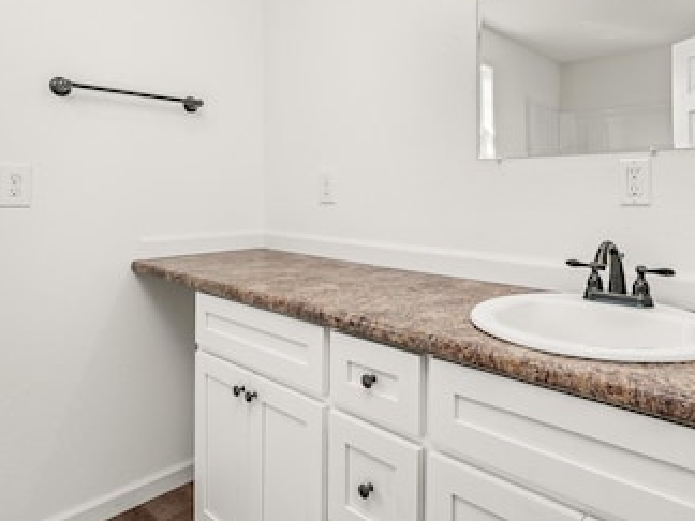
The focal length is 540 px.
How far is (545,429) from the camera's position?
93cm

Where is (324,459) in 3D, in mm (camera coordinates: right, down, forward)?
(-43, 449, 1349)

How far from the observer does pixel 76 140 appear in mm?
1871

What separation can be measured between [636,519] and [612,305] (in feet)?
1.67

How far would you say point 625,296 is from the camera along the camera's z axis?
1.21 metres

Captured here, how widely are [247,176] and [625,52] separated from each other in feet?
5.18

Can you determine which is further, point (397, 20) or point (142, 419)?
point (142, 419)

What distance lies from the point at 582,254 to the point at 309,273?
0.83m

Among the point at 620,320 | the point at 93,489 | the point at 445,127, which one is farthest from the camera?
the point at 93,489

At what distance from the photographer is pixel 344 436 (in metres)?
1.29

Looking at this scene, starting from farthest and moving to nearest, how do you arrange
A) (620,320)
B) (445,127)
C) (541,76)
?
(445,127) > (541,76) > (620,320)

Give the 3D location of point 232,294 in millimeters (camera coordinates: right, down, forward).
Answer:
(-301, 78, 1527)

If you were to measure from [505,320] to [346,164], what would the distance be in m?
1.01

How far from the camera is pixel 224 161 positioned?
7.42 feet

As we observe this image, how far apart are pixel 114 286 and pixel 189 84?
809mm

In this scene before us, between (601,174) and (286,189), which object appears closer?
(601,174)

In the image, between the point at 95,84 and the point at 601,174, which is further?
the point at 95,84

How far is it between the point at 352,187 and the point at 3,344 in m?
1.21

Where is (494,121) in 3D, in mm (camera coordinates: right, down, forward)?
(442, -421, 1539)

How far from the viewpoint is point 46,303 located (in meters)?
1.88

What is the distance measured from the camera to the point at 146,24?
1981 mm

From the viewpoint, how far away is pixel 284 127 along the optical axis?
228 centimetres

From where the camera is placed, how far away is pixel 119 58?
6.34 ft
